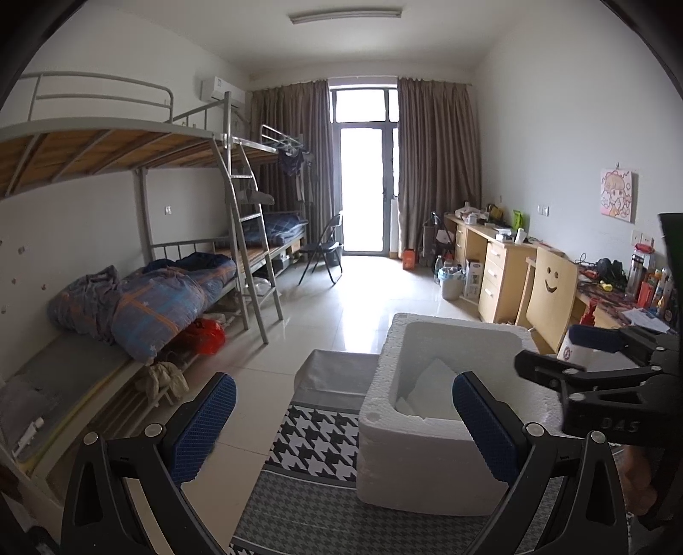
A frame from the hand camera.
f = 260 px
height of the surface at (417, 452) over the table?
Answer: 13.9 cm.
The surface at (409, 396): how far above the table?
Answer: 6.7 cm.
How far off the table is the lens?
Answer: 31.0 cm.
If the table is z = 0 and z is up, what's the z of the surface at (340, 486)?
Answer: 0.0 cm.
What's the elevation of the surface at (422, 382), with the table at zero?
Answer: 8.8 cm.
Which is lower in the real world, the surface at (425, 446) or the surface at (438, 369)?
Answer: The surface at (438, 369).
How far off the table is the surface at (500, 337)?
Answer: 15.1 cm.
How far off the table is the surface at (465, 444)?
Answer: 15.7 cm.
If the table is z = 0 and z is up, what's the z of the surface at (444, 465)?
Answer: 12.4 cm.
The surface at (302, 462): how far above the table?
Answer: 0.0 cm.
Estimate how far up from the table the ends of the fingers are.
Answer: 22.3 cm.
